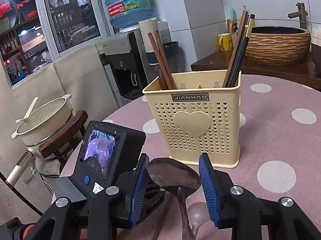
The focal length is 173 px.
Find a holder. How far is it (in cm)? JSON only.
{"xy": [196, 126], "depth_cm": 26.1}
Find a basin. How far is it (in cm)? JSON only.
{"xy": [277, 45], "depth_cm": 56.2}
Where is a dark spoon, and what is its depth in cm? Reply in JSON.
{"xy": [173, 177], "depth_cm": 11.6}
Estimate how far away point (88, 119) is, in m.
1.062
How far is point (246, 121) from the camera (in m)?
0.387
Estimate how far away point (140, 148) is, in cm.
17.8
